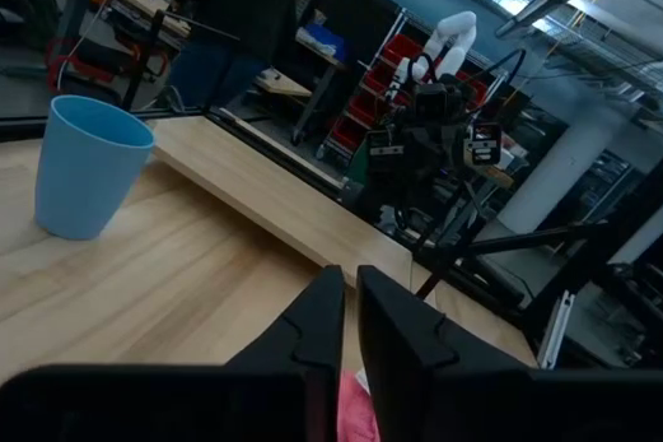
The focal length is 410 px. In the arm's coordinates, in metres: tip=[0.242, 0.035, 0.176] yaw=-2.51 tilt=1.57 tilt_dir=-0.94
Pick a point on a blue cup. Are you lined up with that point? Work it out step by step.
Blue cup: pixel (90, 164)
Spot straight below the gripper: below the picture
Offset right in the picture ≈ -0.147 m
Offset up in the picture ≈ 0.203 m
Picture right, in the arm's axes = (cos(yaw), sin(yaw)) = (cos(-2.51), sin(-2.51)) = (-0.807, -0.590)
Picture up, in the arm's axes = (-sin(yaw), cos(yaw)) = (0.590, -0.807)
Move = offset right * picture right + offset up * picture up = -0.147 * (-0.807, -0.590) + 0.203 * (0.590, -0.807) = (0.238, -0.077) m
Goal = tip + move = (0.242, 0.035) + (0.238, -0.077) = (0.480, -0.042) m
Length of the move = sqrt(0.238^2 + (-0.077)^2) = 0.250 m
Lined up (within 0.02 m)? 0.250 >= 0.02, so no
